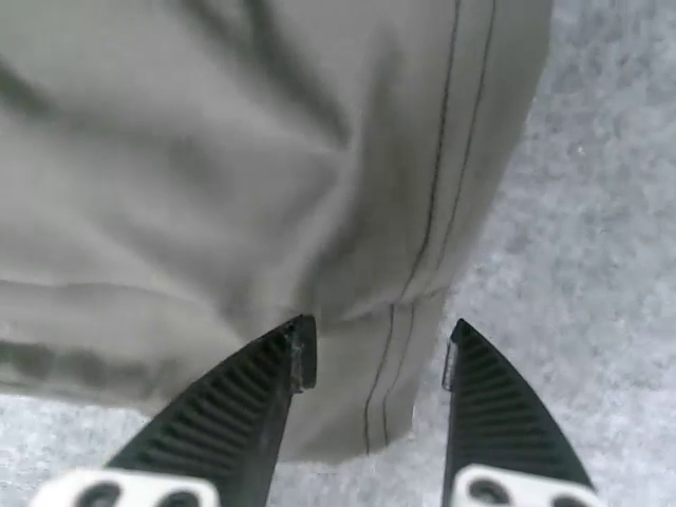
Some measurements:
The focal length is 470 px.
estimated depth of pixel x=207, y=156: 12 cm
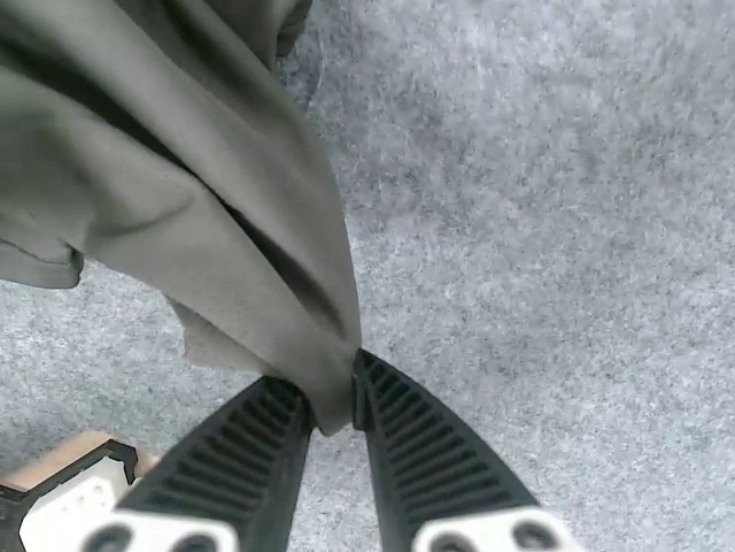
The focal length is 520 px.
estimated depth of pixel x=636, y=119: 22 cm
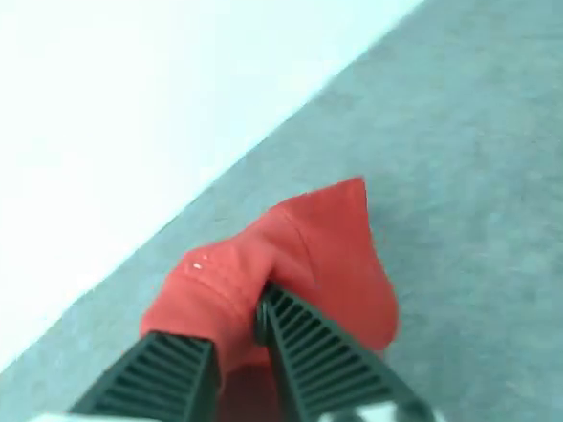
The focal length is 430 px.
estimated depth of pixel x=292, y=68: 52 cm
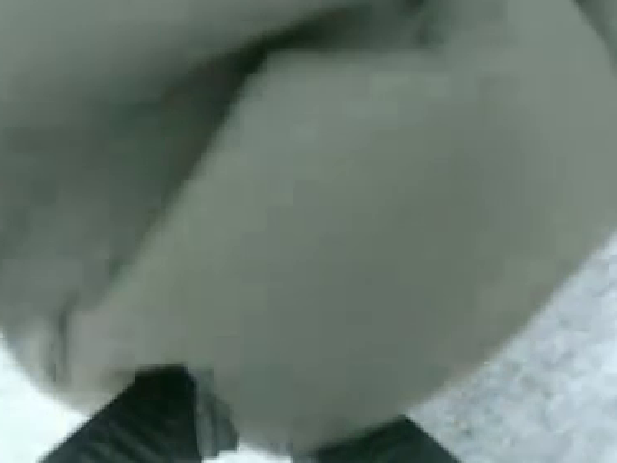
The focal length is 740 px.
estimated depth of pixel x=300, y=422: 11 cm
